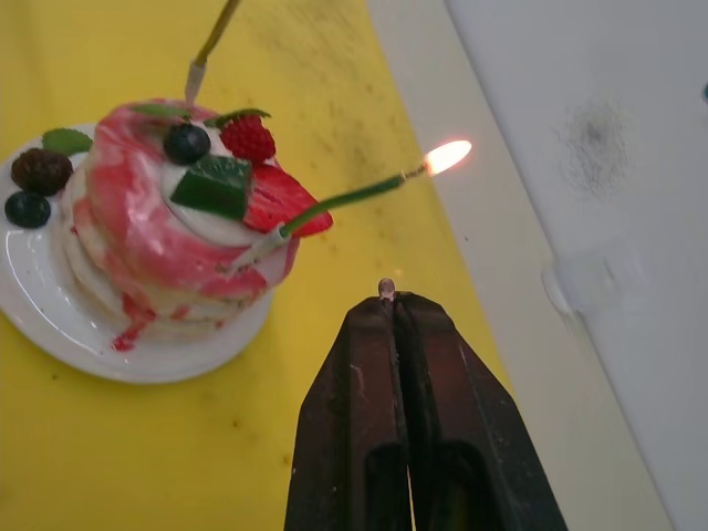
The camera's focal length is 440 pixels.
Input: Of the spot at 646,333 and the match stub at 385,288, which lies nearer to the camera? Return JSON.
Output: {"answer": "match stub at 385,288"}
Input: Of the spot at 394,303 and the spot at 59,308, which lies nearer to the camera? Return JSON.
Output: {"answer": "spot at 394,303"}
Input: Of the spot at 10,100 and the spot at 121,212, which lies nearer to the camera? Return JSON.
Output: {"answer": "spot at 121,212"}
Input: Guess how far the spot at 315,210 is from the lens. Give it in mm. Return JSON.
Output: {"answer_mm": 138}
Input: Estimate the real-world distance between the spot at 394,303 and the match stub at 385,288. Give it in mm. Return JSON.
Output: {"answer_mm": 13}
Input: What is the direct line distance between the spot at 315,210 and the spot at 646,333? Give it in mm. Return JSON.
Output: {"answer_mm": 533}
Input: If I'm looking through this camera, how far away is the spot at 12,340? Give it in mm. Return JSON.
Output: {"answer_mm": 152}
